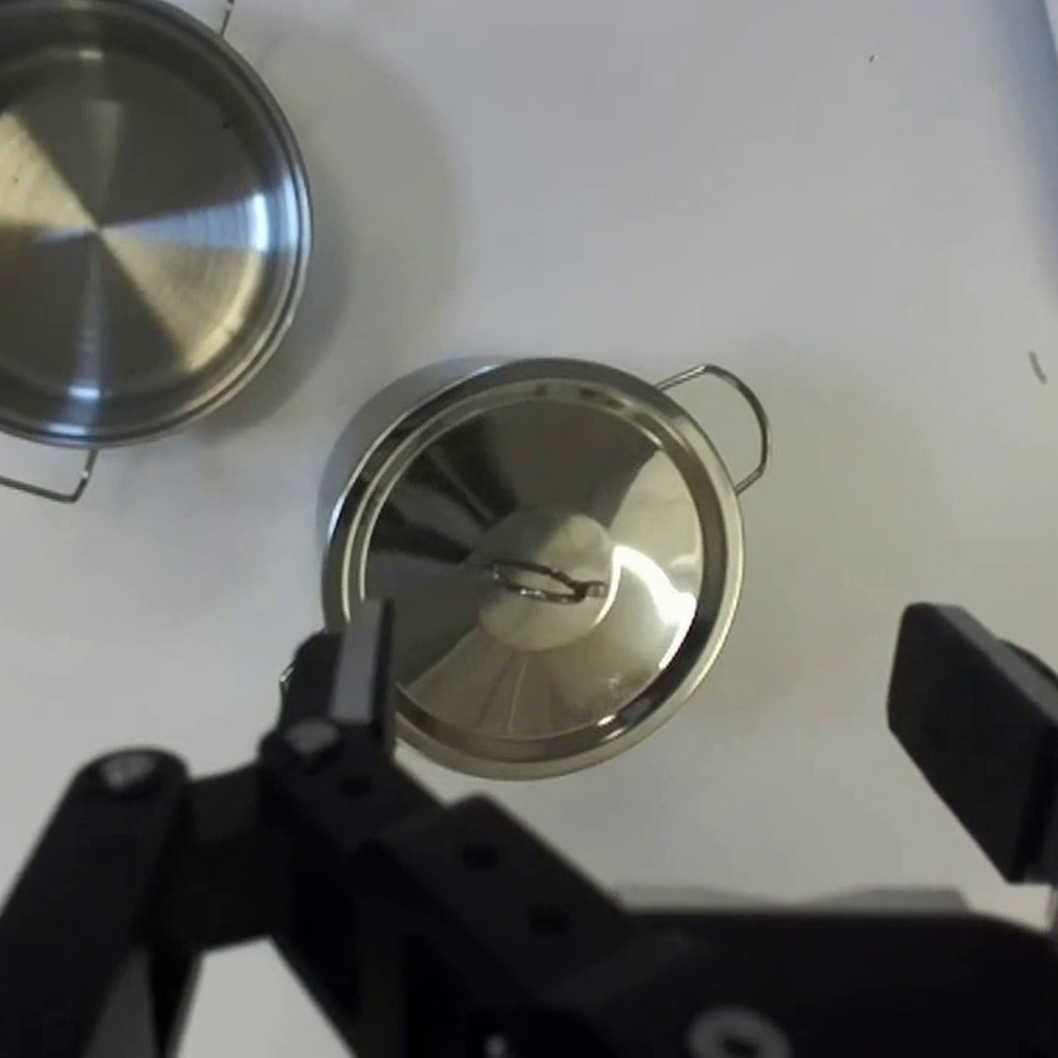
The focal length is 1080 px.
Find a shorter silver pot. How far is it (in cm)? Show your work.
Position in the image: (531, 512)
Endpoints: (530, 778), (549, 359)
Apparent size = sqrt((549 - 530)^2 + (778 - 359)^2) = 419 px
Actual size: about 9.5 cm
Depth = focal length * actual size / apparent size = 1080 * 9.5 / 419 = 24.5 cm
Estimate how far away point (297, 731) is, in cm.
12.1
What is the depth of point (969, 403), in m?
0.333
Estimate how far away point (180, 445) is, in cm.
29.0
